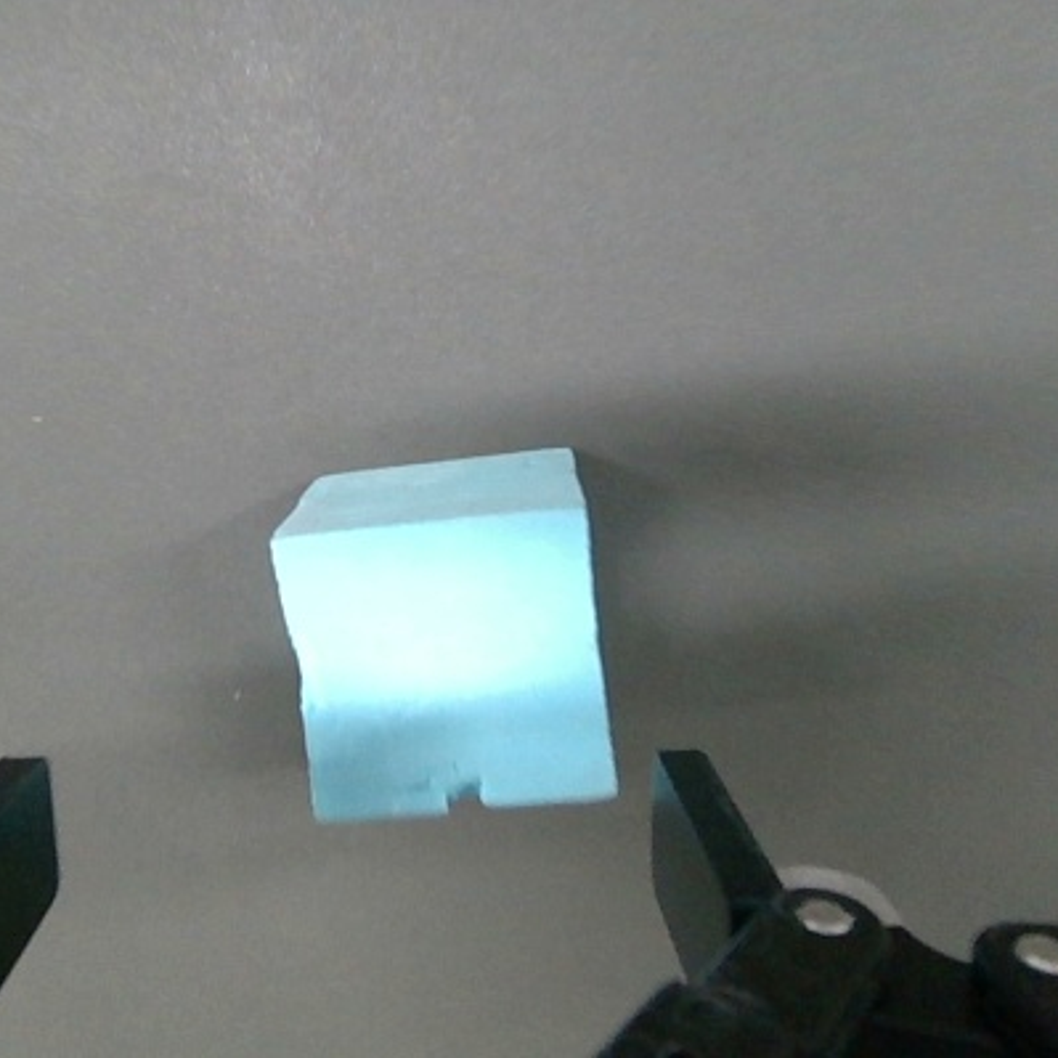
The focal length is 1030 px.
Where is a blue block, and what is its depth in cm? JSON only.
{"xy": [433, 582], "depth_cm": 19.5}
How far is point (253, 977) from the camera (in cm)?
28.2
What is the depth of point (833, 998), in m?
0.093
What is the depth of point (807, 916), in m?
0.106
